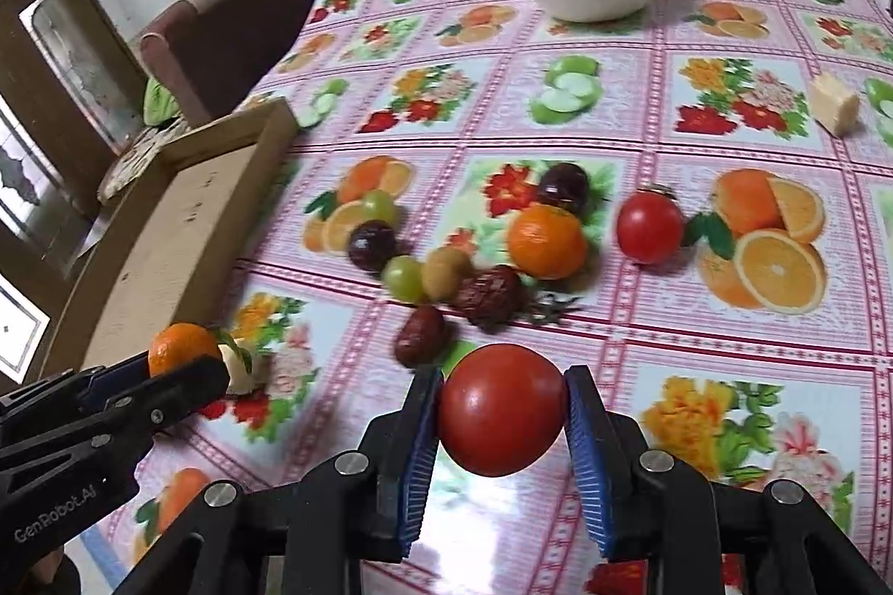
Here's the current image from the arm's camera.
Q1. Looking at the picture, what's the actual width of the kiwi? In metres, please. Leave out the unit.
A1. 0.022

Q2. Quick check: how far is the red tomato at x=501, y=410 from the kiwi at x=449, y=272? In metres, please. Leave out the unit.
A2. 0.113

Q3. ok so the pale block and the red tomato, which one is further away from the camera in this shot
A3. pale block

